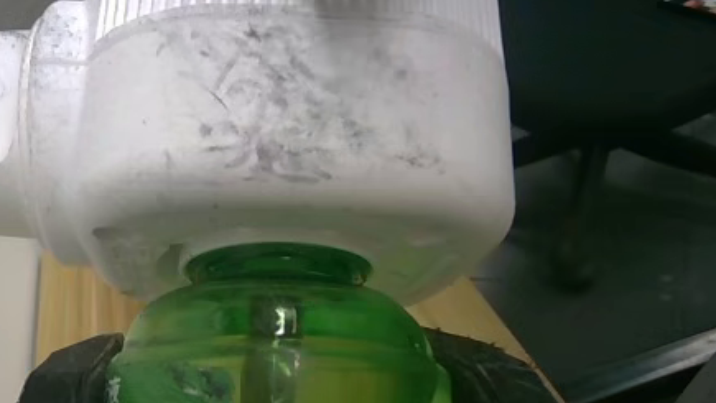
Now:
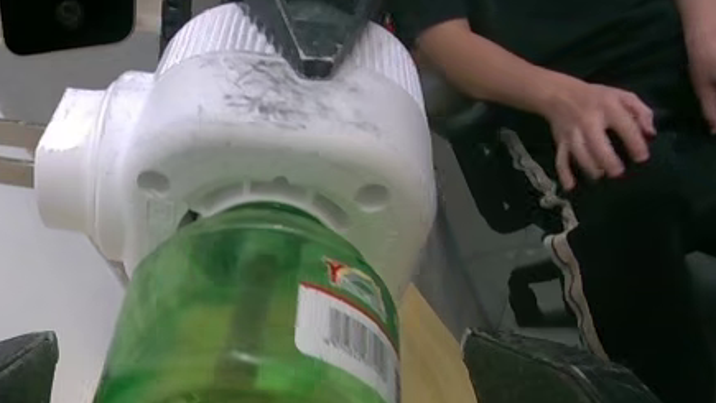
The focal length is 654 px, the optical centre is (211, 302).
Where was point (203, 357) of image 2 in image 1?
moved
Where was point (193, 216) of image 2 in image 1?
moved
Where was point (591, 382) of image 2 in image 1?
on the gripper
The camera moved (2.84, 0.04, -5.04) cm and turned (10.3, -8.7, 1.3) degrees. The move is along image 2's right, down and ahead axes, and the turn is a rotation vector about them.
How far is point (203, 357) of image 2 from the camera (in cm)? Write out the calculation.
In image 1: it moved, so can't triangulate
Estimated depth ≈ 8.4 cm
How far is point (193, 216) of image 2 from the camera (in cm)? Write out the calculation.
In image 1: it moved, so can't triangulate
Estimated depth ≈ 11.2 cm
